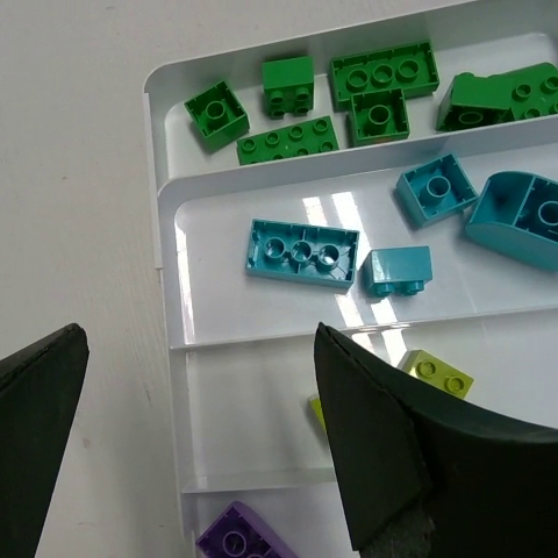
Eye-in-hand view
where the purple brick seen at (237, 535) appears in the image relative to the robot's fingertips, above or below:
below
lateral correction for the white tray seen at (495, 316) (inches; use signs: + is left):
-7
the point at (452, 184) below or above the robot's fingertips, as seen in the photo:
above
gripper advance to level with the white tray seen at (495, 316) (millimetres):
74
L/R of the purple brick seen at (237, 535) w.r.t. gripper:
right
